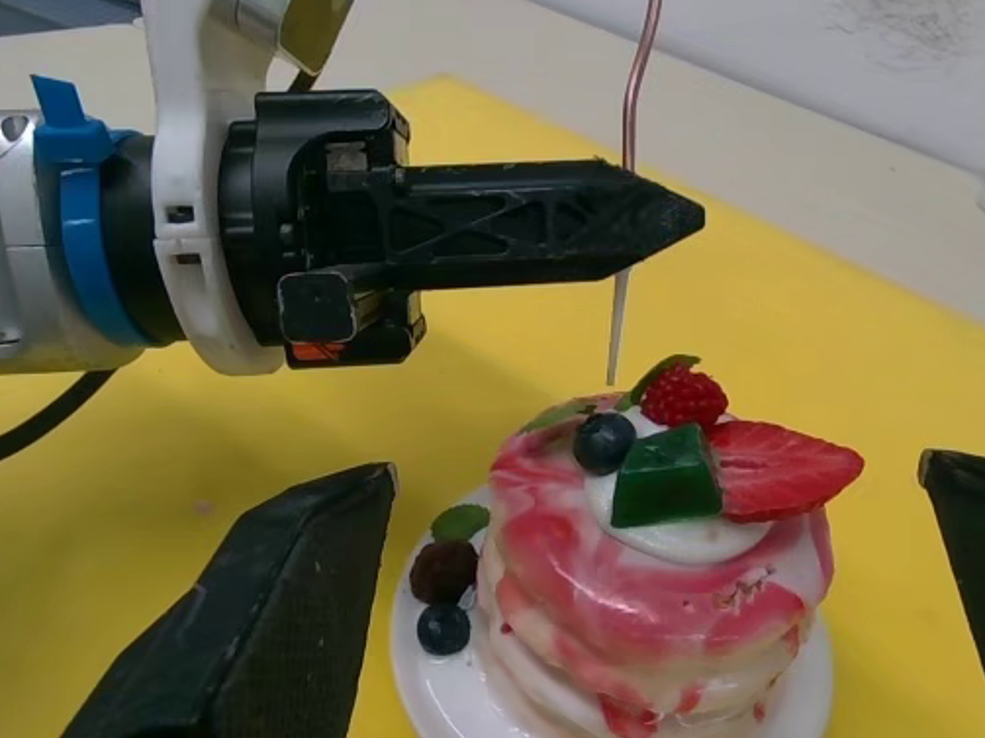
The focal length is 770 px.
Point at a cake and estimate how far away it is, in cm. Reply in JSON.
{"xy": [656, 566], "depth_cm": 15.8}
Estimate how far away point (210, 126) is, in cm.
15.0
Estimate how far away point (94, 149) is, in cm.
15.4
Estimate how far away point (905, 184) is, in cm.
58.2
